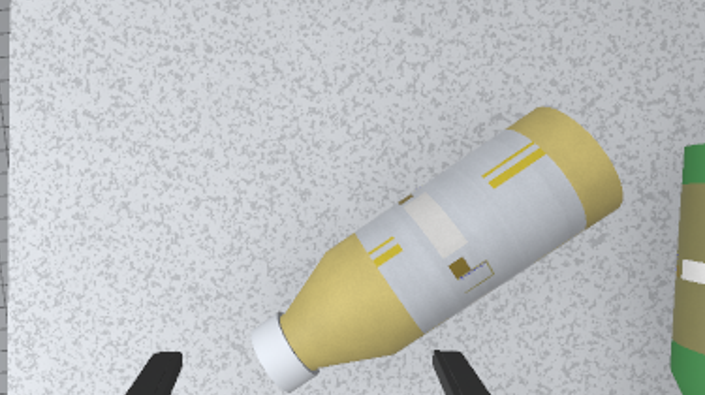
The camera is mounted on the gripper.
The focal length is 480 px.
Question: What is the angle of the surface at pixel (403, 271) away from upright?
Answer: 77°

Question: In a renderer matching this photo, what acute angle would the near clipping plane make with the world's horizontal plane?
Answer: 2°

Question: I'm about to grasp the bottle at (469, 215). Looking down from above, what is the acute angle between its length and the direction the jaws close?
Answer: 35°

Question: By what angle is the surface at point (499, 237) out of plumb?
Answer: 82°

